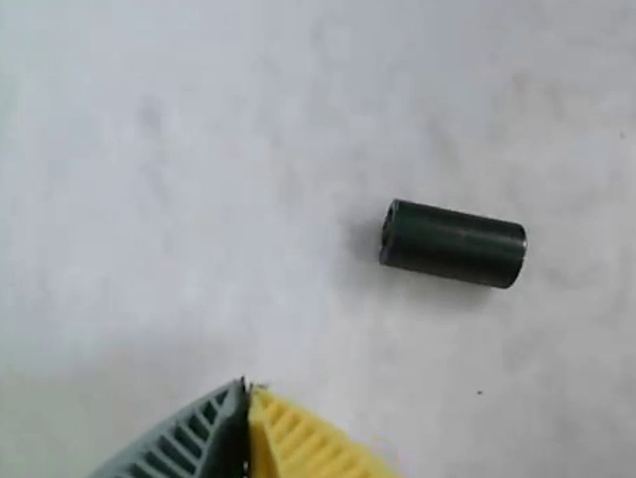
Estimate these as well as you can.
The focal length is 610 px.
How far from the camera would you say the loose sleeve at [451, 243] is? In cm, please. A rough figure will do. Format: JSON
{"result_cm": 15}
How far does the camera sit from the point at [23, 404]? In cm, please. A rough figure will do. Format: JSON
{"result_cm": 14}
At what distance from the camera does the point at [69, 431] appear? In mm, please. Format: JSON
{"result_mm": 141}
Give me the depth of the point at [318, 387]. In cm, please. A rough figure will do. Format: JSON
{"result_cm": 15}
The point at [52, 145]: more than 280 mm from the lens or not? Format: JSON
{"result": false}
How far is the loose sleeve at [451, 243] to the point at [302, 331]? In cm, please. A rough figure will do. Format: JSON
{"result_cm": 4}
